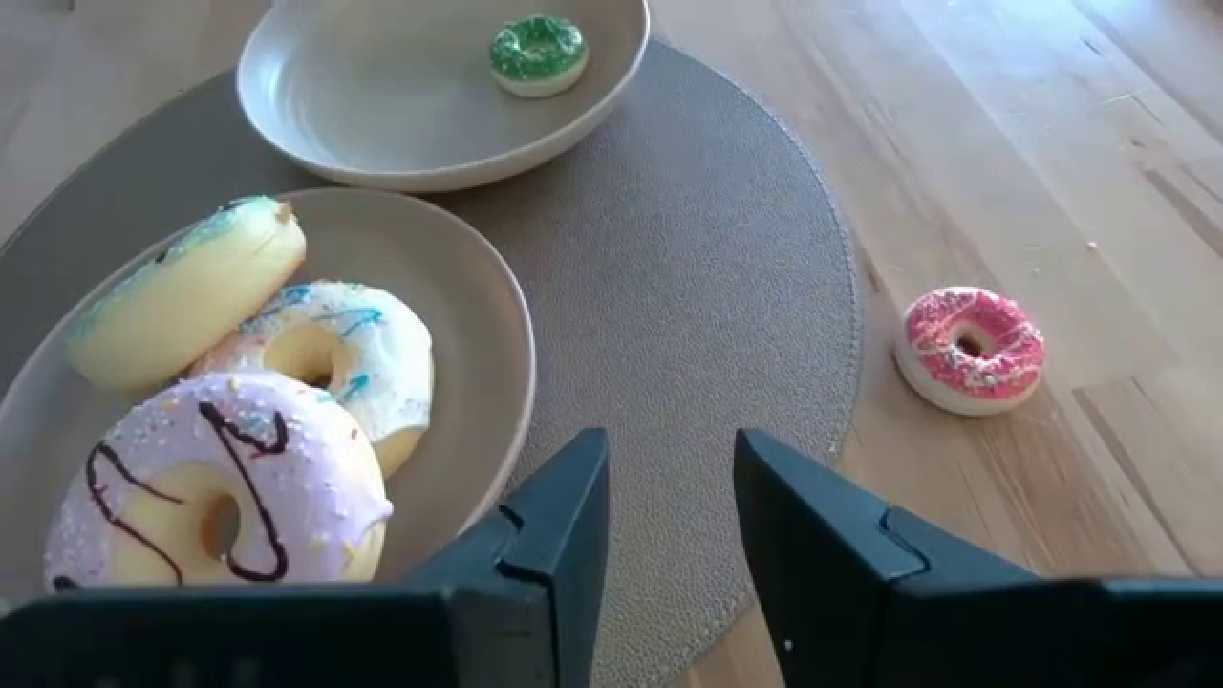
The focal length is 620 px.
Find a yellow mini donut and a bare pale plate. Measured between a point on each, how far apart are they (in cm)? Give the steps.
Yellow mini donut: at (193, 293), depth: about 18.6 cm
Bare pale plate: at (371, 96), depth: about 31.2 cm
Offset in the image plane: about 11.1 cm
Depth offset = 31.2 - 18.6 = 12.6 cm
Straight-line distance = sqrt(offset in the image plane^2 + depth offset^2) = sqrt(11.1^2 + 12.6^2) = 16.8 cm
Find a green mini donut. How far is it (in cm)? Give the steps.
Pixel: (537, 54)
Edges: (492, 56), (587, 56)
Apparent size = 587 - 492 = 95 px
Actual size: about 4.7 cm
Distance from the camera = focal length * actual size / apparent size = 620 * 4.7 / 95 = 30.7 cm
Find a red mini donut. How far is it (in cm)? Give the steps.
Pixel: (969, 346)
Edges: (956, 411), (986, 290)
Apparent size = sqrt((986 - 956)^2 + (411 - 290)^2) = 125 px
Actual size: about 4.5 cm
Distance from the camera = focal length * actual size / apparent size = 620 * 4.5 / 125 = 22.3 cm
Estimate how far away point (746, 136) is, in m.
0.291
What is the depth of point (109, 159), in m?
0.309
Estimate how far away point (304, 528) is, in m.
0.146
